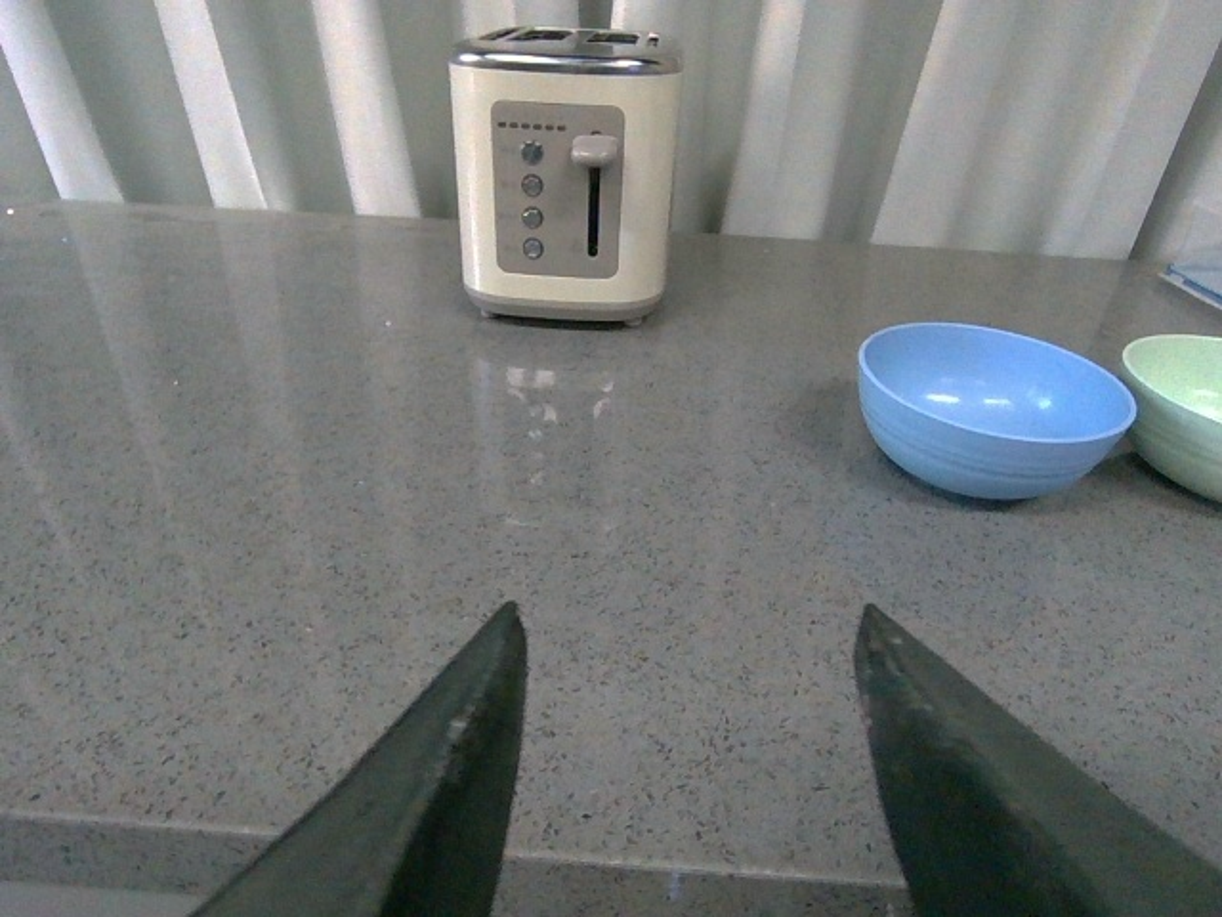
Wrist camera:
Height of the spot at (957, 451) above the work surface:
4.2 cm
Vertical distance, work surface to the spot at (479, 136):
13.4 cm
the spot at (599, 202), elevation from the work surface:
9.7 cm
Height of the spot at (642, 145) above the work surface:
13.3 cm
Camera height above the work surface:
22.1 cm
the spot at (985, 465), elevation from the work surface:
3.7 cm
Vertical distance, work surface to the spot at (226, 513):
0.0 cm
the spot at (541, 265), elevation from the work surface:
5.2 cm
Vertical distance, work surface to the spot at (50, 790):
0.0 cm
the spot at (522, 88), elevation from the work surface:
16.3 cm
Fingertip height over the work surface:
14.8 cm
